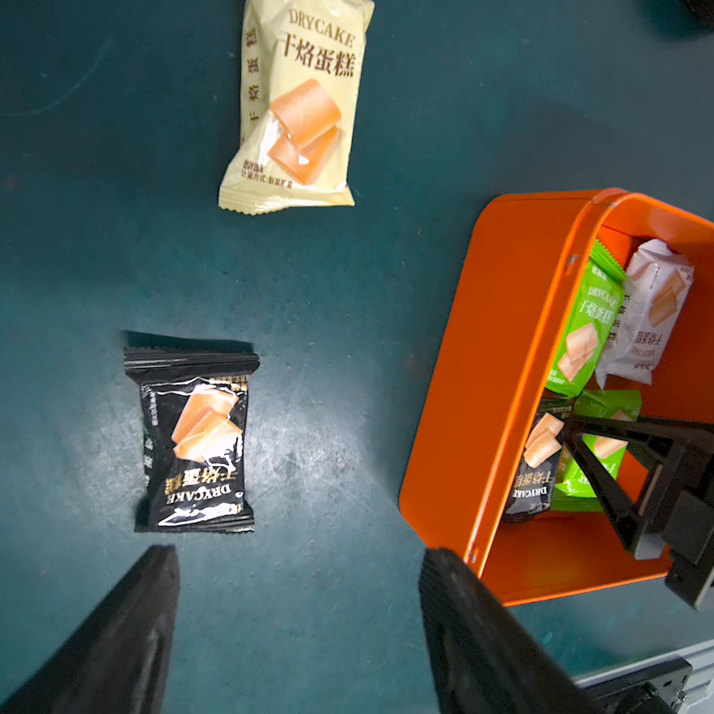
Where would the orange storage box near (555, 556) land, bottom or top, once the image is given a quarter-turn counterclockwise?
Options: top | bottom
top
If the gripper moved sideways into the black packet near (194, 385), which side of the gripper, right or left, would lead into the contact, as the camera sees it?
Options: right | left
left
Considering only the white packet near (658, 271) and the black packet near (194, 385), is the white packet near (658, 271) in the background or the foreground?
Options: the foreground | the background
the background
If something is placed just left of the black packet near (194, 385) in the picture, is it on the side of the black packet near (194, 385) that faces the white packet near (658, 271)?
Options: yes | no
no
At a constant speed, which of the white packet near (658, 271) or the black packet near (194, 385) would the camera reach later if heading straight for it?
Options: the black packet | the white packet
the white packet
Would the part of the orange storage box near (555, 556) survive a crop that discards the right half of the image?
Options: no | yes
no
